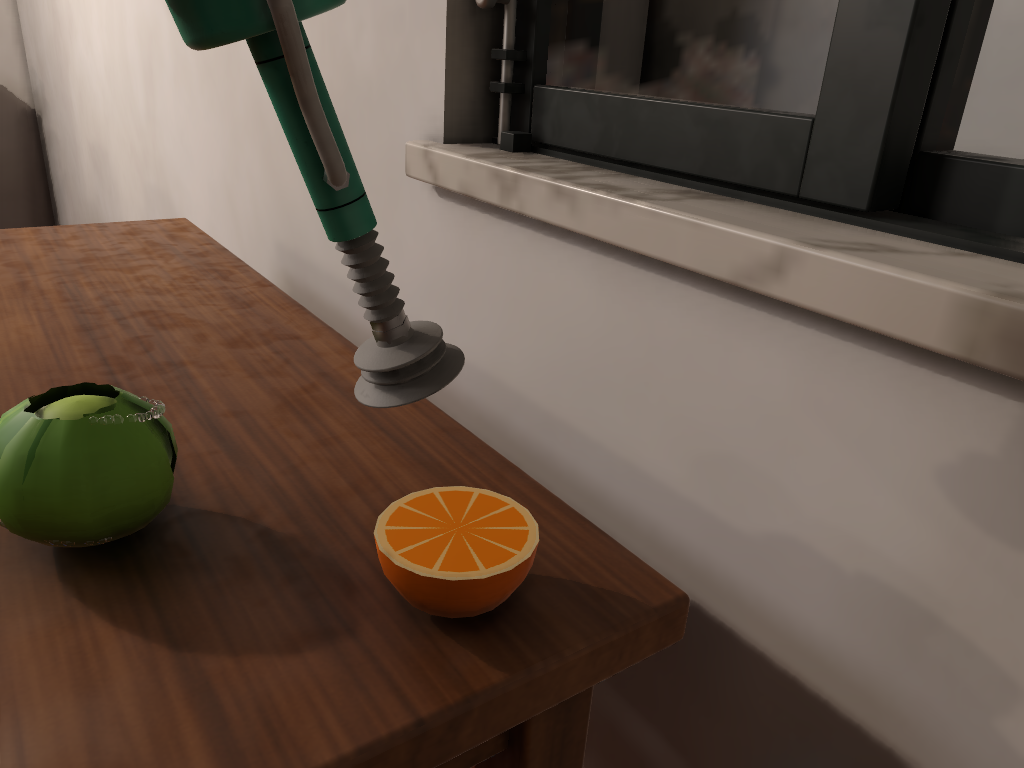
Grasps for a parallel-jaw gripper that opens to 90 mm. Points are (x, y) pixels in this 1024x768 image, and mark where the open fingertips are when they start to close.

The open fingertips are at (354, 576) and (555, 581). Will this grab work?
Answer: Yes

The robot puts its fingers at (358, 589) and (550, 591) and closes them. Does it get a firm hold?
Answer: Yes

